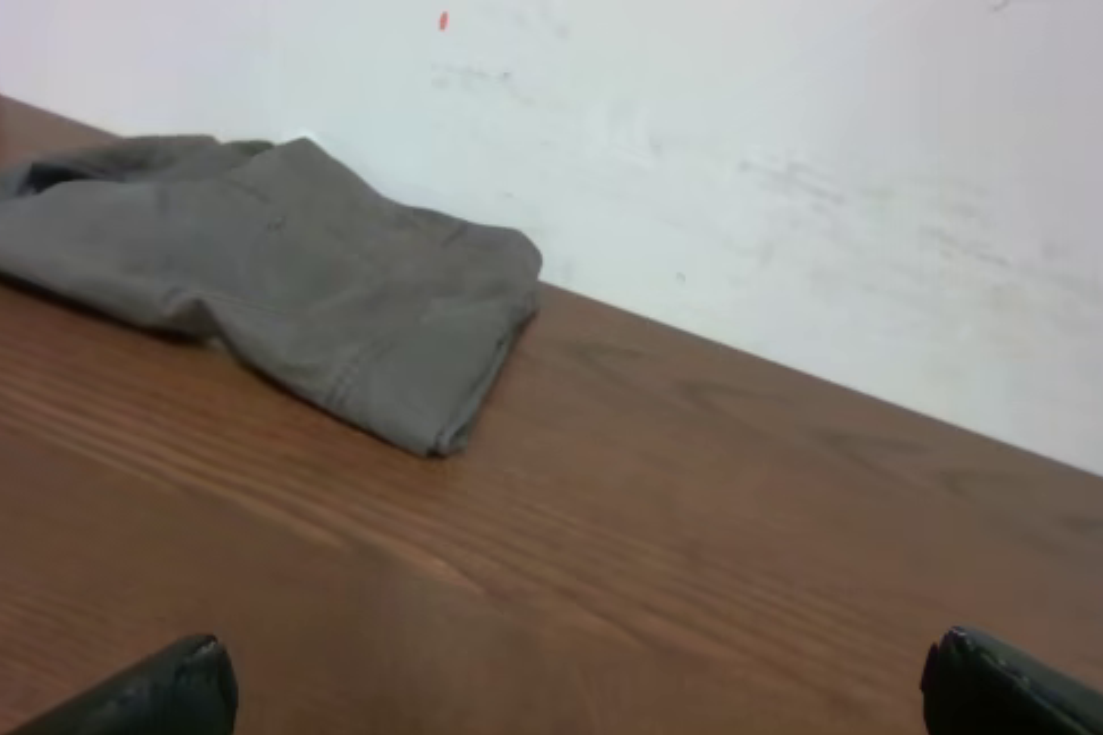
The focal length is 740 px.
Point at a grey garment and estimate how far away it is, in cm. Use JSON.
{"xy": [230, 241], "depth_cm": 42.7}
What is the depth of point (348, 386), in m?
0.371
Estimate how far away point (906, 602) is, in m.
0.406
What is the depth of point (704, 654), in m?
0.328
